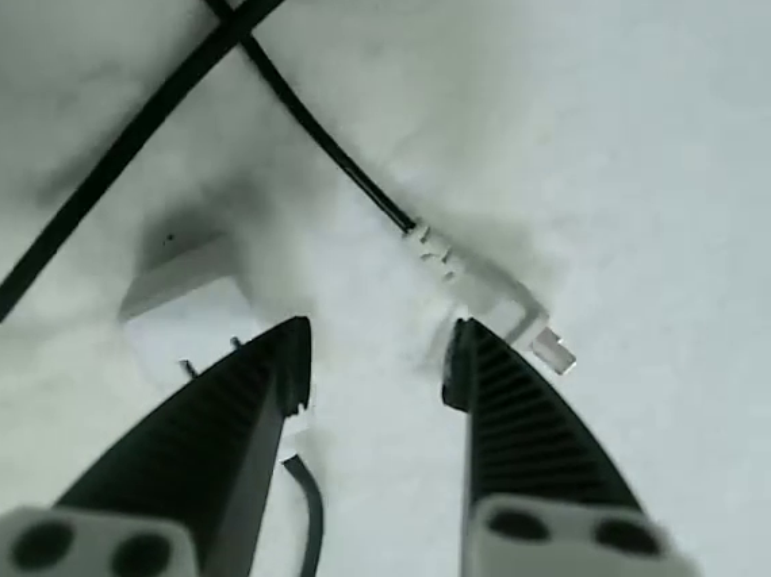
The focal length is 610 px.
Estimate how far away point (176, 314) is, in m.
0.130
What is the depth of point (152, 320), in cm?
12.9
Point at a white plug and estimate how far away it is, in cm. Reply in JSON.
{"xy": [495, 300], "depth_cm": 14.7}
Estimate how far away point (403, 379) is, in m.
0.166
